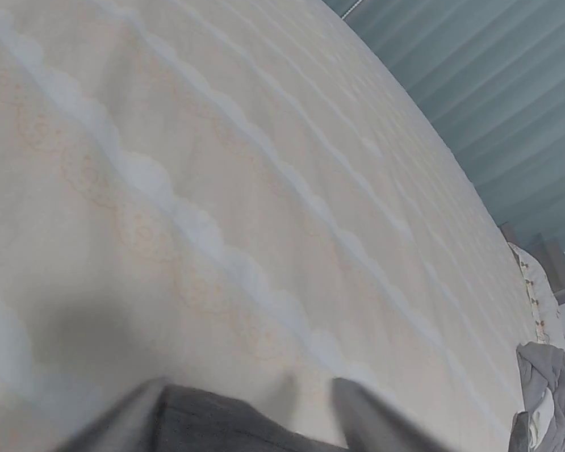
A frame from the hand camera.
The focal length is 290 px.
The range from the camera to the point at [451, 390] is 20 cm.
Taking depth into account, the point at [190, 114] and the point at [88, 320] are 11 cm apart.
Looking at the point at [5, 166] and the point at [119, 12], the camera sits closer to the point at [5, 166].
